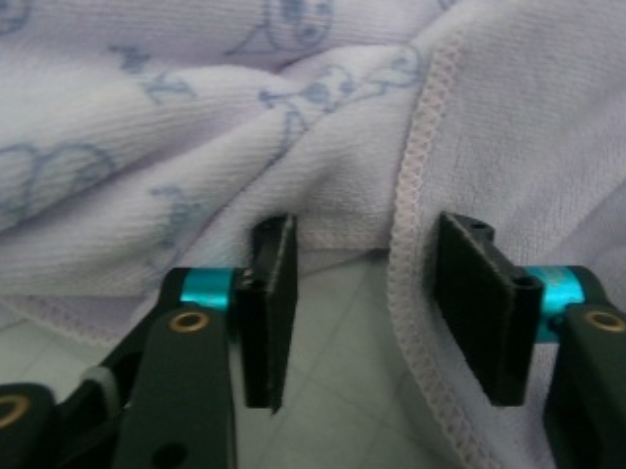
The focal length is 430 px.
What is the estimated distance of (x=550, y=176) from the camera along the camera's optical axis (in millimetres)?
108

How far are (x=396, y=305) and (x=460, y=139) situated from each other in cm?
4.3

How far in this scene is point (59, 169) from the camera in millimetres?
83

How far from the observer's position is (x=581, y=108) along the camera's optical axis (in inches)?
4.05

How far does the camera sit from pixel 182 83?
3.54 inches

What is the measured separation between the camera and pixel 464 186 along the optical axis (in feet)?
0.34

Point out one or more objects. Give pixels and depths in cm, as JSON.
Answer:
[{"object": "towel", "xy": [409, 196], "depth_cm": 10.0}]

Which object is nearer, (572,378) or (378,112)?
(572,378)

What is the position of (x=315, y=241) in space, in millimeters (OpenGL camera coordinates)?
(1, -2, -113)

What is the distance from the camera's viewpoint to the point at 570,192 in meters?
0.11

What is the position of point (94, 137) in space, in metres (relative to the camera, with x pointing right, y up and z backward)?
(-0.043, 0.019, -0.084)

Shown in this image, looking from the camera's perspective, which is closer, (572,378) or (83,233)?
(572,378)

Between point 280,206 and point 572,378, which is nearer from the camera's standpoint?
point 572,378

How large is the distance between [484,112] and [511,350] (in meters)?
0.06

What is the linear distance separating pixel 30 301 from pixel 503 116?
11.9 cm

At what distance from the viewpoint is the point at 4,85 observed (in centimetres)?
8.8

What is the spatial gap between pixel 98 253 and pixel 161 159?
2.4 cm

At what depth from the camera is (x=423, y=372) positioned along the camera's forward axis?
9.9 cm
